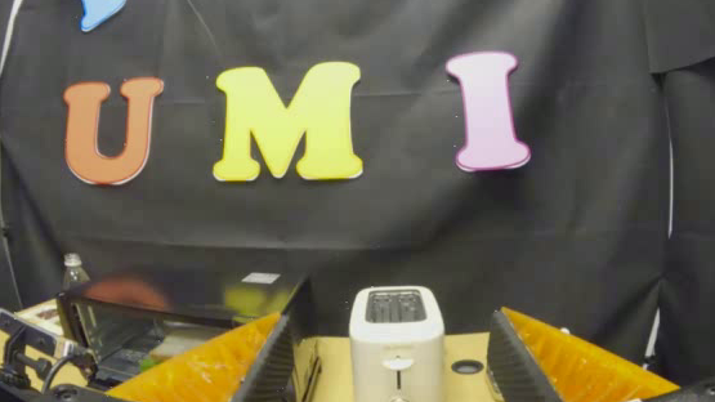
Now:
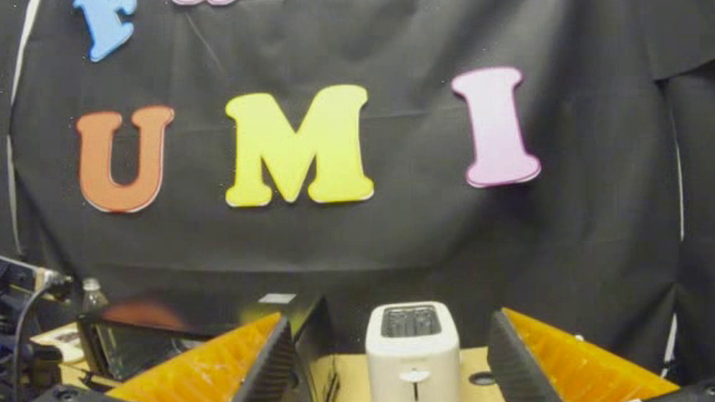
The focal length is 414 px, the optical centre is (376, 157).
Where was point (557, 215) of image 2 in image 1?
[545, 203]
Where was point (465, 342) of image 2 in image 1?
[450, 329]
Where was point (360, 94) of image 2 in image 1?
[352, 72]
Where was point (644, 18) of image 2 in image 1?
[645, 11]
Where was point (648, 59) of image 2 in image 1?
[646, 52]
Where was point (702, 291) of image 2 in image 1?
[687, 287]
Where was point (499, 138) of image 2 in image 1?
[490, 123]
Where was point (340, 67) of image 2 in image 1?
[334, 44]
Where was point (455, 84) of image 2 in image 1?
[449, 66]
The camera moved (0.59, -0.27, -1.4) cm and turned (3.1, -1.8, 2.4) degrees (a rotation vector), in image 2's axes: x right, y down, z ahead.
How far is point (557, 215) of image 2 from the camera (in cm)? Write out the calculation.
Match in image 1: (545, 203)
Lens distortion: too large to triangulate
Depth by eye ≈ 90.4 cm
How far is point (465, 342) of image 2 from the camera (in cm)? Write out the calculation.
Match in image 1: (450, 329)
Lens distortion: too large to triangulate
Depth by eye ≈ 88.5 cm
